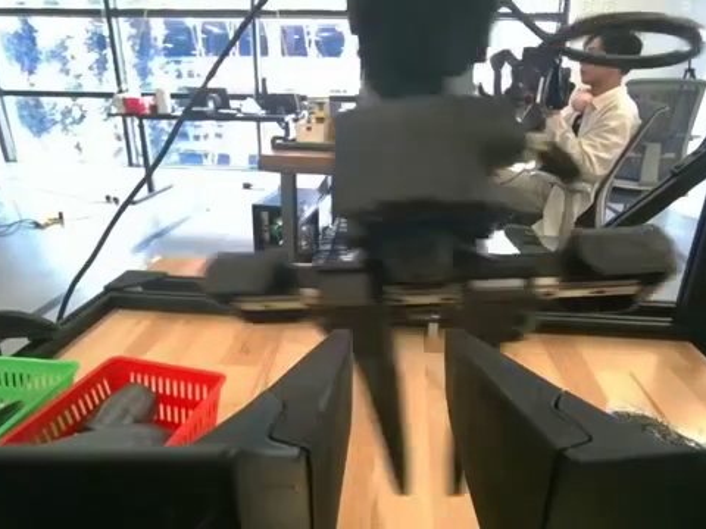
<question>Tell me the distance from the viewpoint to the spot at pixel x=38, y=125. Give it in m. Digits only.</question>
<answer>4.46</answer>
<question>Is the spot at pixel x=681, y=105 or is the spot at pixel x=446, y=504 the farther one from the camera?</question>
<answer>spot at pixel x=681, y=105</answer>
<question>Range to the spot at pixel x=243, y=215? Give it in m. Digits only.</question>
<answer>3.91</answer>
